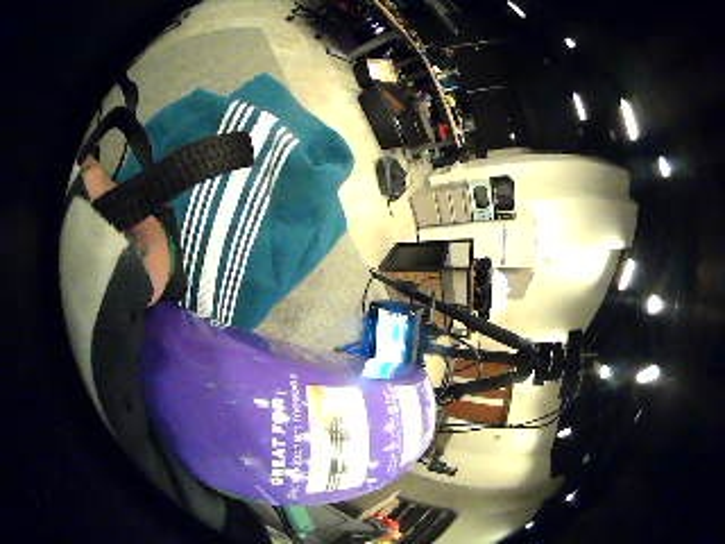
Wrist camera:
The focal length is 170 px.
**What distance is the point at (386, 162) from the camera at (inches)? Round it. Tell me briefly.**
Estimated at 47 inches.

**What distance is the point at (370, 320) from the camera at (inches)? Round it. Tell me briefly.**
Estimated at 13 inches.

**What distance is the point at (248, 214) from the camera at (inches)? Round it. Tell me briefly.**
Estimated at 5 inches.

